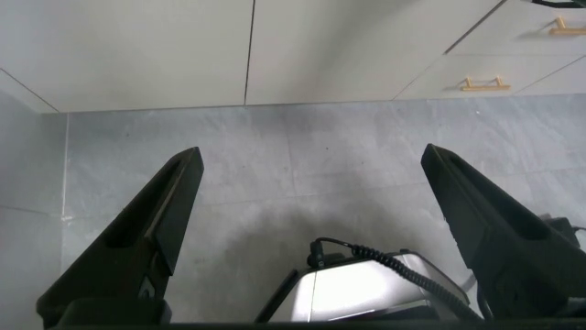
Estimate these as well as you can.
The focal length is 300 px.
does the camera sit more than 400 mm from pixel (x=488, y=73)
yes
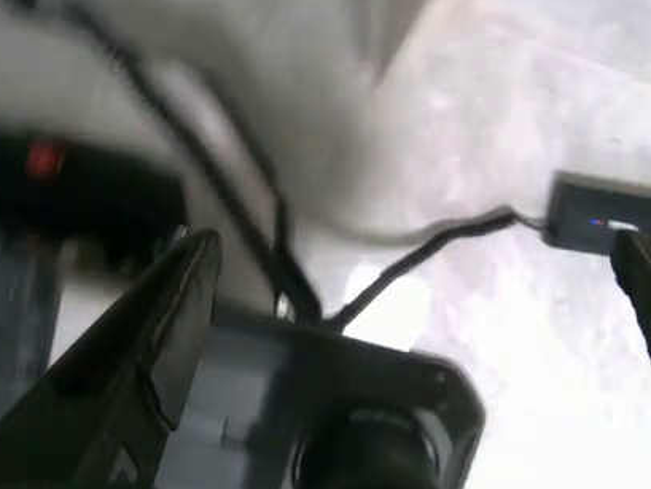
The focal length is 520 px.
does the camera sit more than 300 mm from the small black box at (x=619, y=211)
yes
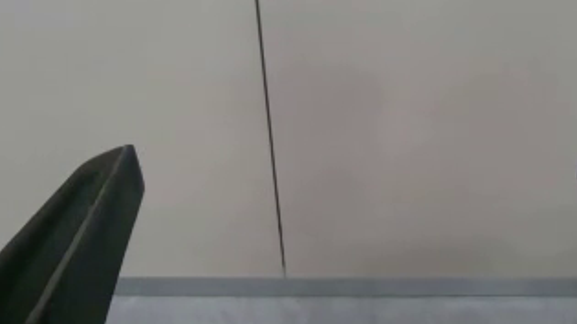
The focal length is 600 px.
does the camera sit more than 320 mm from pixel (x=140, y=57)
yes
